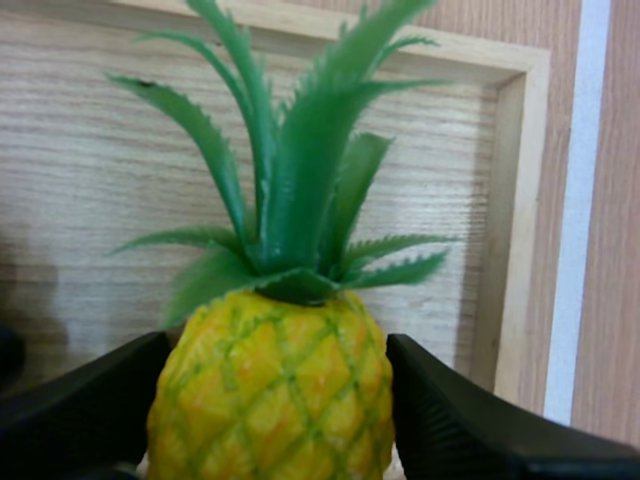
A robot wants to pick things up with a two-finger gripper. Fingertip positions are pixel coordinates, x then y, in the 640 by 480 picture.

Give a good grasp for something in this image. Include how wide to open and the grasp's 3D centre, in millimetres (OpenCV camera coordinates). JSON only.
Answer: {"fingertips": [[168, 168], [221, 109]], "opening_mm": 22, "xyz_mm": [-36, -30, 109]}

